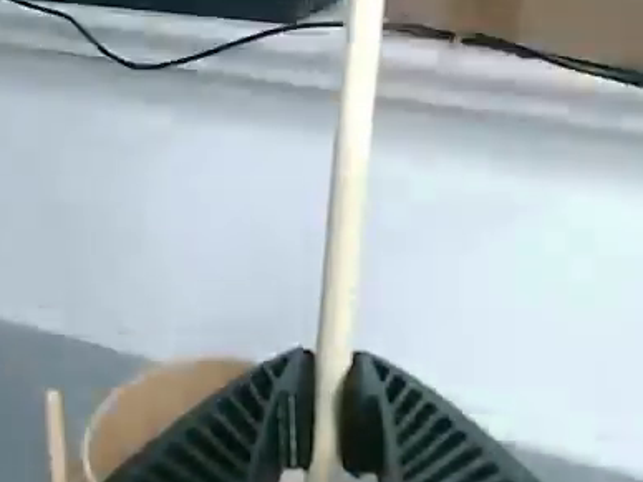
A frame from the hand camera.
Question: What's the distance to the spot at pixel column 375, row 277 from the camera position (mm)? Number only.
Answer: 477

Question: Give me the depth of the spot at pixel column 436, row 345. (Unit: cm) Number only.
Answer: 48.4

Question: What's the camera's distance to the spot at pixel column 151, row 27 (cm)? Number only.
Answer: 42.3

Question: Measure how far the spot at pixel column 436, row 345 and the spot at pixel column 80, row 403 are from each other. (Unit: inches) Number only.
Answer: 9.7

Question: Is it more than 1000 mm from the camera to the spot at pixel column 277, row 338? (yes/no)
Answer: no

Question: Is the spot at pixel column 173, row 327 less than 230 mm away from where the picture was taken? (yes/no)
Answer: no

